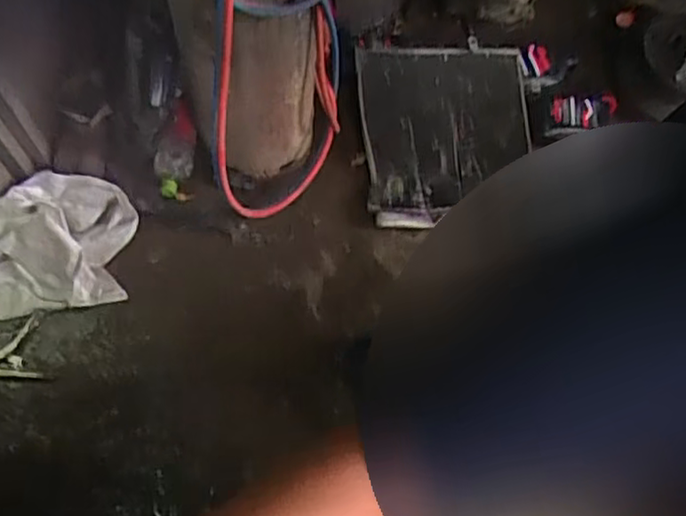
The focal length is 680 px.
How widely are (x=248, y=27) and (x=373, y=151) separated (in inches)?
19.84

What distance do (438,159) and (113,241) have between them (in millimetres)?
704

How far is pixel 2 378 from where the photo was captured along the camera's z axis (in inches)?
51.11

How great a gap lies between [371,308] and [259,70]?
1.815ft

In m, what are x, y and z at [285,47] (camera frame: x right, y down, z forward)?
(-0.096, -0.351, 1.143)

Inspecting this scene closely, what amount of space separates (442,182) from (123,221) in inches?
26.74

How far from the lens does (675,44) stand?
1.467 metres

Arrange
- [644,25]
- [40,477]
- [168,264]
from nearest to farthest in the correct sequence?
1. [40,477]
2. [168,264]
3. [644,25]

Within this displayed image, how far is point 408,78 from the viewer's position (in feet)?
4.909

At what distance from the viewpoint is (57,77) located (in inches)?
52.02

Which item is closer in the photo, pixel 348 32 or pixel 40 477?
pixel 40 477

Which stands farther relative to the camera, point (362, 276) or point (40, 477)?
point (362, 276)

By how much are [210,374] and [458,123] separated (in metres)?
0.746

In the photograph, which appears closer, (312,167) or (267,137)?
(267,137)

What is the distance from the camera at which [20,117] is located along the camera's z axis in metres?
1.293

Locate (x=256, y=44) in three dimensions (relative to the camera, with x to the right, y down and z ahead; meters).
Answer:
(-0.138, -0.341, 1.092)

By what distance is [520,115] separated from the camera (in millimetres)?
1521

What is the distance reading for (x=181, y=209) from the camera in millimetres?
1440

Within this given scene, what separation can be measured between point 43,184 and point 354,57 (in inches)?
29.15

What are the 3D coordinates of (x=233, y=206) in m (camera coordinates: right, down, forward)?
(-0.222, -0.103, 1.385)

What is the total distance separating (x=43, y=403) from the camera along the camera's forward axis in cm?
128.4

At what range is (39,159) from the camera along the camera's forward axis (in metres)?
1.385

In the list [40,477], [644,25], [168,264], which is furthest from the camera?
[644,25]
